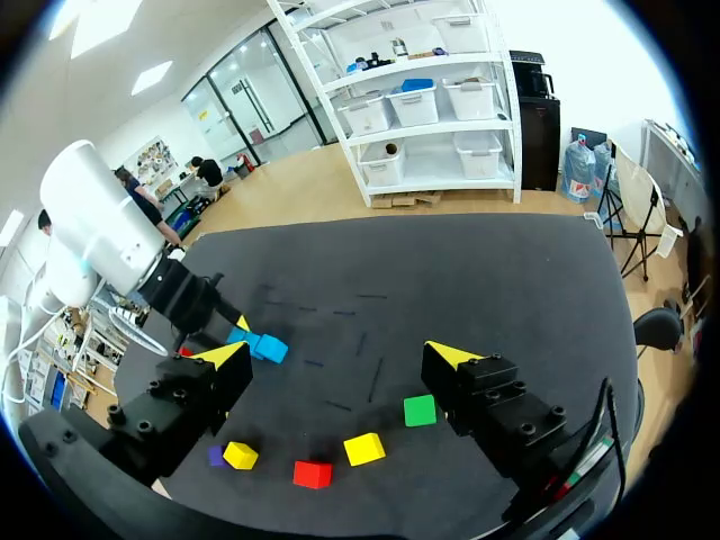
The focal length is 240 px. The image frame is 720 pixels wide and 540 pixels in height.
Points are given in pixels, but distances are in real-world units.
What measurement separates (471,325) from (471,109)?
1285 mm

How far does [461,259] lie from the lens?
0.325 metres

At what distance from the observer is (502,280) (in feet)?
0.896

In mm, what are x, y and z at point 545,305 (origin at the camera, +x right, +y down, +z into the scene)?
(256, 56, 220)

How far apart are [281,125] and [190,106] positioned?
2105 millimetres

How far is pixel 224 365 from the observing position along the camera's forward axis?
80 millimetres

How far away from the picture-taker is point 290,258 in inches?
18.91

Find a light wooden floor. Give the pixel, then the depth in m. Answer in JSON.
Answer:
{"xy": [327, 191], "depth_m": 2.219}

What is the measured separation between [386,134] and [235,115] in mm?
3415

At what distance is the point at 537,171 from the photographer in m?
1.112

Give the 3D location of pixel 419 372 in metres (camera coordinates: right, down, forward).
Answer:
(0.085, 0.127, 0.243)

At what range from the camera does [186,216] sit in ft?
10.486

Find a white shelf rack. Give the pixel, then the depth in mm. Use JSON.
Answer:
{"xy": [509, 125], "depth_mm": 918}

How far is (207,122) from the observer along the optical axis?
11.043ft

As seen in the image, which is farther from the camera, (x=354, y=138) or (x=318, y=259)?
(x=354, y=138)

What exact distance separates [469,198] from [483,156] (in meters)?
0.335

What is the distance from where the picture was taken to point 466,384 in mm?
66

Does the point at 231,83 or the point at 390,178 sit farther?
the point at 231,83

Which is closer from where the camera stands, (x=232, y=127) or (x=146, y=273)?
(x=146, y=273)
